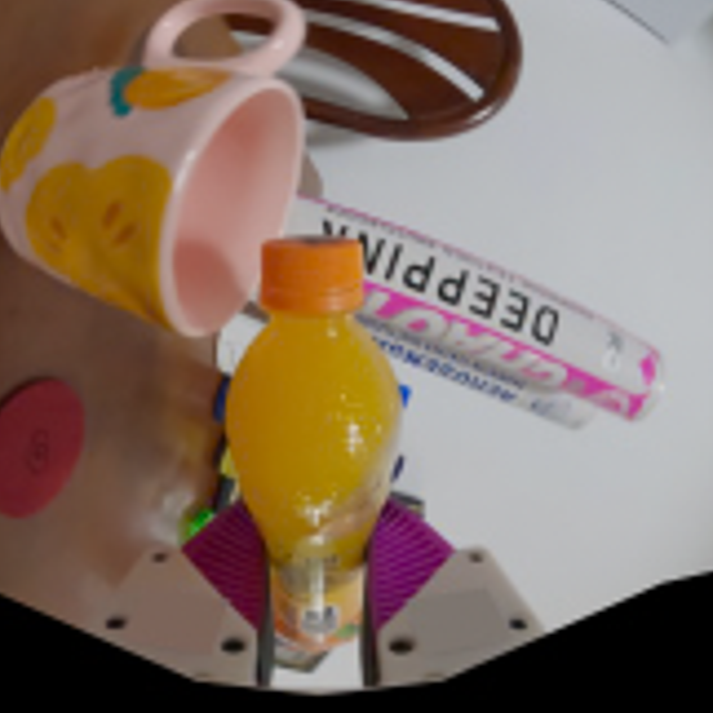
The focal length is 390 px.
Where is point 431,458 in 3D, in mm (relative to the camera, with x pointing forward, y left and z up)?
(671, -137, -182)

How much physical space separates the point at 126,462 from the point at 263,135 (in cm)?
28.2

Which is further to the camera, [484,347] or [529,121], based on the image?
[529,121]

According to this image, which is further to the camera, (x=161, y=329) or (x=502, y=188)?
(x=502, y=188)

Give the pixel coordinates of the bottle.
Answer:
(316, 418)

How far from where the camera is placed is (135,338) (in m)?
0.242

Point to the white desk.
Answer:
(666,228)

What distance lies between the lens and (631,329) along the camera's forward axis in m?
0.602

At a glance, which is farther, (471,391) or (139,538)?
(471,391)

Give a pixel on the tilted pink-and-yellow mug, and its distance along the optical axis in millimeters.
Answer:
(157, 152), 75 millimeters

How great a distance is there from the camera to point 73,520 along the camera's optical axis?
210mm

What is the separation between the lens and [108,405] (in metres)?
0.231

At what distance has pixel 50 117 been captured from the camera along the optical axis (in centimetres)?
7.5

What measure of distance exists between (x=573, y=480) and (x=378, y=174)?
685 millimetres

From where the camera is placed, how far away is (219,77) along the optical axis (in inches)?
3.30

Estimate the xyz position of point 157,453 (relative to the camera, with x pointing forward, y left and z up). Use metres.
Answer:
(0.340, 0.196, -0.099)

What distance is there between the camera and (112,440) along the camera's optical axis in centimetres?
25.0

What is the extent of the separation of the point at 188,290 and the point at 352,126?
1.423 ft

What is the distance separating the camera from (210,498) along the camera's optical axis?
1.963 feet

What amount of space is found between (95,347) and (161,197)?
0.558 ft
